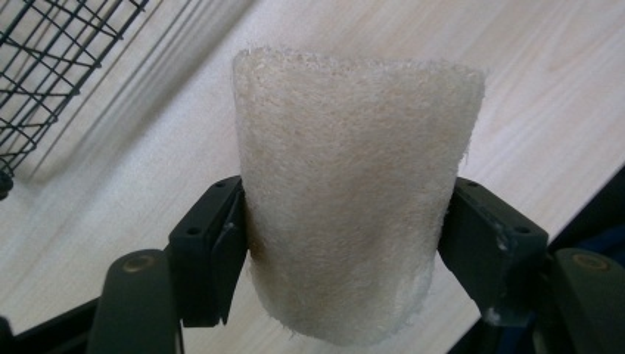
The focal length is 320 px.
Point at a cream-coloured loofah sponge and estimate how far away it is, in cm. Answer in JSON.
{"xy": [357, 126], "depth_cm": 6.3}
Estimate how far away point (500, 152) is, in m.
0.16
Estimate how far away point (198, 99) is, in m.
0.13
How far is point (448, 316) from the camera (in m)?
0.17
